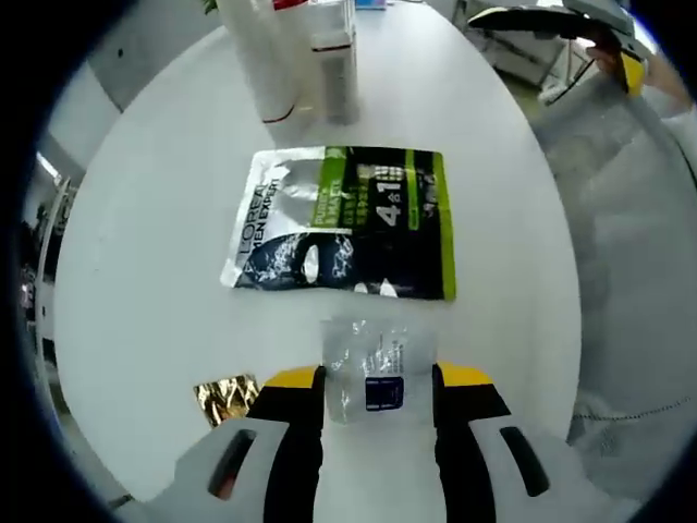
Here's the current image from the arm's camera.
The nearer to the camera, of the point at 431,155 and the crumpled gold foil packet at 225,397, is the crumpled gold foil packet at 225,397.
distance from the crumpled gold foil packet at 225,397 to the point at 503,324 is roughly 20 cm
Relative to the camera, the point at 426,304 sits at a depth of 14 cm.
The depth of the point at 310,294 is 14 cm.
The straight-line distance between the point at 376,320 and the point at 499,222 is 12 cm.
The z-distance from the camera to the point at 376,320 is 14 cm.
